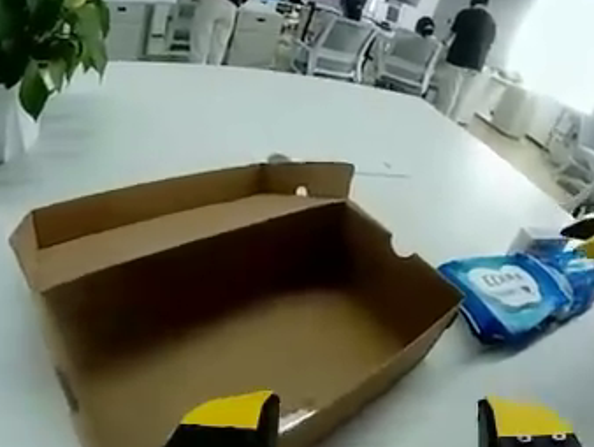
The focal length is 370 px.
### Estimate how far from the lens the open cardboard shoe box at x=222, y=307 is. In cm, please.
Roughly 33.4 centimetres from the viewpoint.

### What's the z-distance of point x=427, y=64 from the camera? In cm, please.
About 283.4 centimetres from the camera.

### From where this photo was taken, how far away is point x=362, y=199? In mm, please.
Estimated at 546 millimetres.

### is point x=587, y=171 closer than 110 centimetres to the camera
No.

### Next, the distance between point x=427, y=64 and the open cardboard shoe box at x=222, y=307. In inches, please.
Roughly 122.5 inches in a straight line.

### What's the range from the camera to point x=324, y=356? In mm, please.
About 313 millimetres from the camera.

